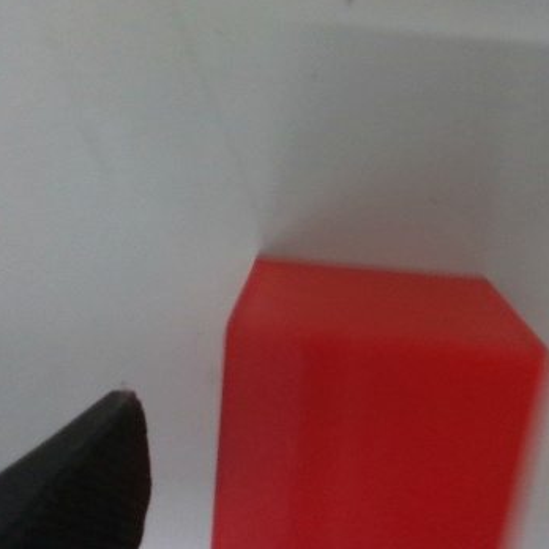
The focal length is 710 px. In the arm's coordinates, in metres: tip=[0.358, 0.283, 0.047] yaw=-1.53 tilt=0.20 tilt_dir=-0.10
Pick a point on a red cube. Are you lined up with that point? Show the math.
Red cube: pixel (380, 399)
Spot straight below the gripper: (357, 461)
Error right in the picture ≈ 0.003 m
Error up in the picture ≈ 0.012 m
Picture right, in the arm's axes = (cos(yaw), sin(yaw)) = (cos(-1.53), sin(-1.53)) = (0.041, -0.999)
Picture up, in the arm's axes = (-sin(yaw), cos(yaw)) = (0.999, 0.041)
Move = error right · picture right + error up · picture up = 0.003 · (0.041, -0.999) + 0.012 · (0.999, 0.041) = (0.012, -0.003) m
New position = tip + move = (0.358, 0.283) + (0.012, -0.003) = (0.370, 0.280) m
Length of the move = √(0.012² + (-0.003)²) = 0.012 m
Lined up (within 0.02 m)? 0.012 < 0.02, so yes
